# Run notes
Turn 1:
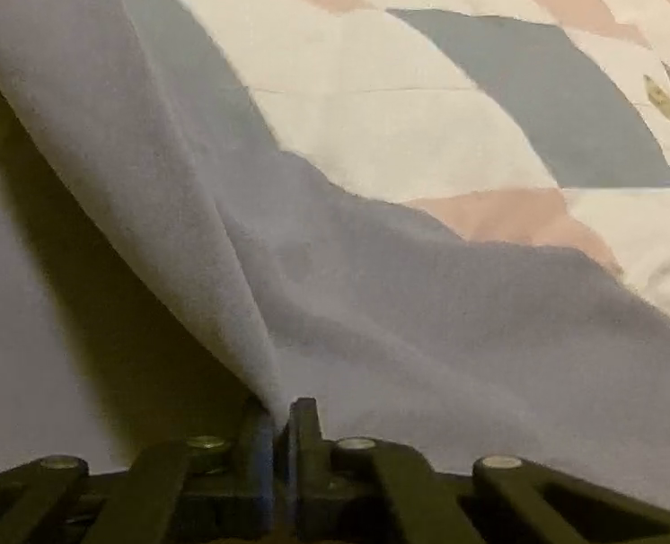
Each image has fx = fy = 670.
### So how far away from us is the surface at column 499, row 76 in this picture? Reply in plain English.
14.2 inches from the camera.

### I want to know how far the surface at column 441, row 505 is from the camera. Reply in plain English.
It's roughly 3.3 inches from the lens.

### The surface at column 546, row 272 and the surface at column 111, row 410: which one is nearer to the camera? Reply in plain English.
It's the surface at column 111, row 410.

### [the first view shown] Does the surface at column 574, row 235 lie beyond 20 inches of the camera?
no

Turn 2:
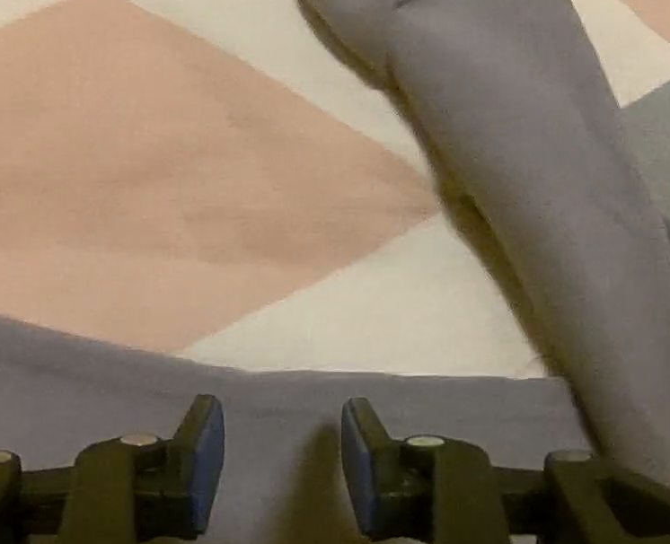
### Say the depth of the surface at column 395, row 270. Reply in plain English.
Roughly 8.6 inches.

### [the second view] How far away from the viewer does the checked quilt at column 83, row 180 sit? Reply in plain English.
About 7.8 inches from the camera.

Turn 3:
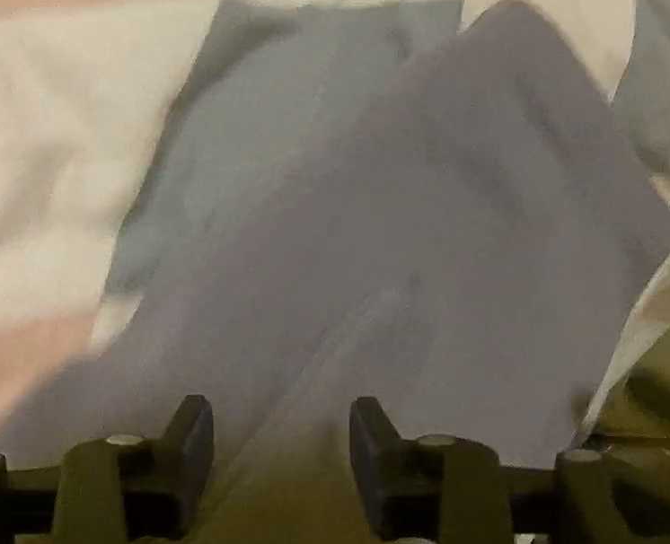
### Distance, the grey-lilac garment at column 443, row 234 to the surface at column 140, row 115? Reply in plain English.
Around 4.8 inches.

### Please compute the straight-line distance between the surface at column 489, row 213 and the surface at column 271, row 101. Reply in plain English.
About 3.9 inches, straight-line.

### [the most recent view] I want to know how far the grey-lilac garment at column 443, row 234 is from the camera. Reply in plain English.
Roughly 10.2 inches from the viewpoint.

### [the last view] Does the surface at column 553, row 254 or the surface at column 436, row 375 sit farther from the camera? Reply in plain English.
The surface at column 553, row 254.

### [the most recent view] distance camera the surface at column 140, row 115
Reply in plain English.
The surface at column 140, row 115 sits about 9.0 inches away.

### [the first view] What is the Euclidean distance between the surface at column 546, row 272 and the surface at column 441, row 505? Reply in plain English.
approx 8.2 inches

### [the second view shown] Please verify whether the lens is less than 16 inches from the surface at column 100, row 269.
yes

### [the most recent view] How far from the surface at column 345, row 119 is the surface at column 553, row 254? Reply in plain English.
Best guess: 4.2 inches.

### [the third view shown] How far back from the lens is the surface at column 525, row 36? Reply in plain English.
11.4 inches from the camera.

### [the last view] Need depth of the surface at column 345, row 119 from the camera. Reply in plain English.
10.4 inches, roughly.

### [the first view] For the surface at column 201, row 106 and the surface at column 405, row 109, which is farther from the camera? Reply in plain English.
The surface at column 405, row 109, by depth.

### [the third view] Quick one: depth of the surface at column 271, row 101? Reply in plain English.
About 10.2 inches.

